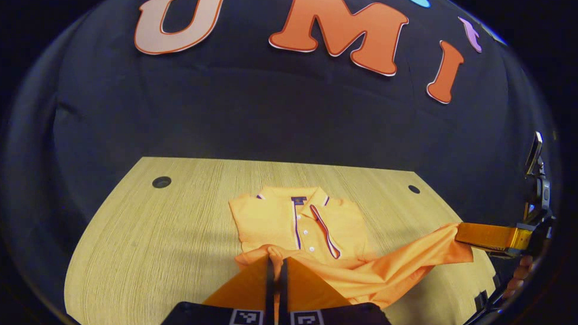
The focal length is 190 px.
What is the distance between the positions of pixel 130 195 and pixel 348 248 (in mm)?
533

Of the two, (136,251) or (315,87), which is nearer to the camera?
(136,251)

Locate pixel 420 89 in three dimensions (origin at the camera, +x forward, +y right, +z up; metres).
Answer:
(0.460, 0.423, 0.280)

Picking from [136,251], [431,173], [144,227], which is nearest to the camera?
[136,251]

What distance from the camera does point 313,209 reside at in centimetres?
40.6

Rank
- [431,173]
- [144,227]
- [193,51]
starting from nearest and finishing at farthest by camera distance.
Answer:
[144,227], [193,51], [431,173]

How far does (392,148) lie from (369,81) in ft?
0.963

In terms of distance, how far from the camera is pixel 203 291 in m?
0.200

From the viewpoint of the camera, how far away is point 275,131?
1.796 ft

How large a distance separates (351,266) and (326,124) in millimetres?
431

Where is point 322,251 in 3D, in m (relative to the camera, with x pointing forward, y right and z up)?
(0.315, 0.065, -0.187)

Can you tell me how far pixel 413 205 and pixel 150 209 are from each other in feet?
2.414

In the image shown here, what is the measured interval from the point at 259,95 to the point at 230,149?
0.689 feet

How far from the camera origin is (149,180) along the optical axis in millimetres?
422

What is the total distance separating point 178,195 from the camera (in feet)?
1.303

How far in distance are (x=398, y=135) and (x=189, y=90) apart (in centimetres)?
67.1

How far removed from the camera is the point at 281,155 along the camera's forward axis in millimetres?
602

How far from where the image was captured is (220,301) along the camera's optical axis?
68 mm

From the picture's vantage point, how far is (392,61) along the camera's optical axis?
40.9 centimetres

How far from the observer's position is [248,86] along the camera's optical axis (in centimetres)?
45.0

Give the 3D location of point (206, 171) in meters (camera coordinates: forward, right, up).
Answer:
(0.508, -0.238, -0.028)

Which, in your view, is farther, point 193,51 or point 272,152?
point 272,152

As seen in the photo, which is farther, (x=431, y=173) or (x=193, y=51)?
(x=431, y=173)
